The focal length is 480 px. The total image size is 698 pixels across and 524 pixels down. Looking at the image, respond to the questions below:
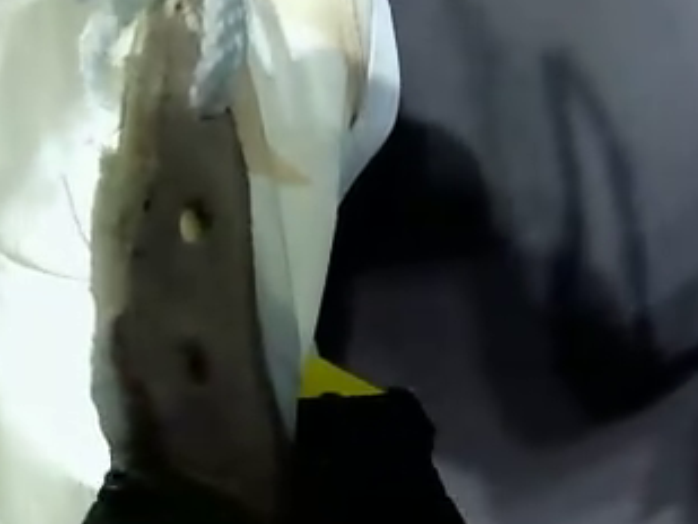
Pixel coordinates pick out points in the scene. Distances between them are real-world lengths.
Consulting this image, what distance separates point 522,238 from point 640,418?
121 millimetres

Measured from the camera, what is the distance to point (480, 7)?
168 mm

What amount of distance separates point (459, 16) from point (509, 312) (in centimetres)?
12.2

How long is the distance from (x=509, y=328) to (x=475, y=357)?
0.062 ft

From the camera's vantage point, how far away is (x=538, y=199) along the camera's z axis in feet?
0.60

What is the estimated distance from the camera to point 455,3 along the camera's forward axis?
16.9 centimetres

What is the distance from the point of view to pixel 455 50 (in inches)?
6.82

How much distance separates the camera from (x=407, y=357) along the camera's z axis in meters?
0.20

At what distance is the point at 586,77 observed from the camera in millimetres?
170

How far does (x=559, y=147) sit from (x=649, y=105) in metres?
0.05

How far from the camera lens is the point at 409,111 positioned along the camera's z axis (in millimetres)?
181

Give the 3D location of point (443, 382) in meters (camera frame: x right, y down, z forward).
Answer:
(0.042, 0.054, 0.205)

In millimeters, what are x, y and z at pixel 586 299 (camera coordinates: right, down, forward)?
(103, 20, 191)

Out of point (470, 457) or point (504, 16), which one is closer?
point (504, 16)

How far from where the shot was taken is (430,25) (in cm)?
17.2

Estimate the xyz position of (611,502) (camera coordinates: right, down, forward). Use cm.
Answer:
(14.8, 13.9, 21.3)

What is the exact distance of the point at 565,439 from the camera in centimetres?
20.6

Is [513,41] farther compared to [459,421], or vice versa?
[459,421]

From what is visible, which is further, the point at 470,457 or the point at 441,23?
the point at 470,457

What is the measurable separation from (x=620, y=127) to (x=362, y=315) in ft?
0.44

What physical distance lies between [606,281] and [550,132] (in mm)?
69
